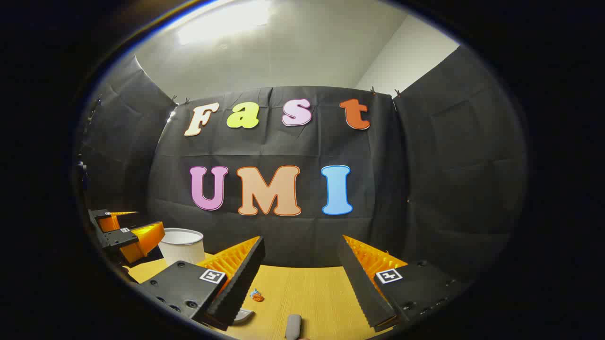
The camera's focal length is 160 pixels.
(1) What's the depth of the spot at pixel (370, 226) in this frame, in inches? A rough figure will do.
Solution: I'd estimate 29 inches.
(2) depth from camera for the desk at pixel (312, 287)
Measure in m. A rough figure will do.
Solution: I'd say 0.49 metres.
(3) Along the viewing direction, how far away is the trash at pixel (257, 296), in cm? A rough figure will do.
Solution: Around 38 centimetres.
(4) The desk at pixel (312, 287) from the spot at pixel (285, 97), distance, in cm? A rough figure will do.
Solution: 127 centimetres
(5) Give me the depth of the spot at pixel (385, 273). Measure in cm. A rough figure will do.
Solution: Roughly 7 centimetres.
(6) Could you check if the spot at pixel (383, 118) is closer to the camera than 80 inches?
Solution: yes
